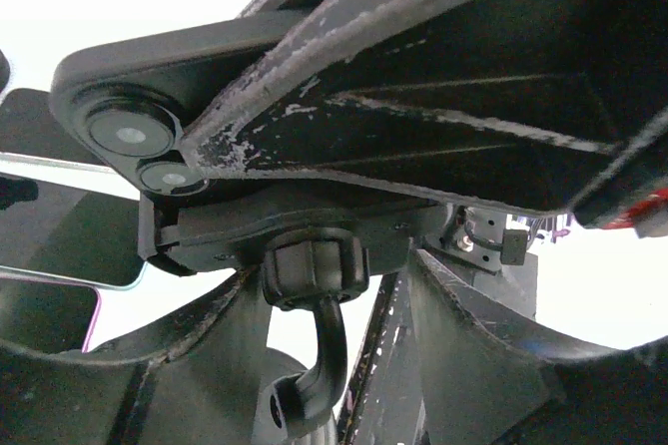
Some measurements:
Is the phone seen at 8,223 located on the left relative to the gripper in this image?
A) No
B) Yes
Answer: B
